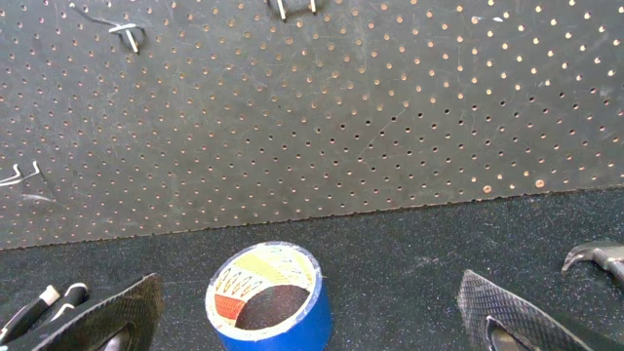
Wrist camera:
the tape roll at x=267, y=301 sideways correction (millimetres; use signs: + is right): -41
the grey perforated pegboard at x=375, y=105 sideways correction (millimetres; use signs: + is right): +59
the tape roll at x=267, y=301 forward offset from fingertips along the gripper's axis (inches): 4.9
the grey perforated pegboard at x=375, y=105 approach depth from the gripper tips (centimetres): 23.7
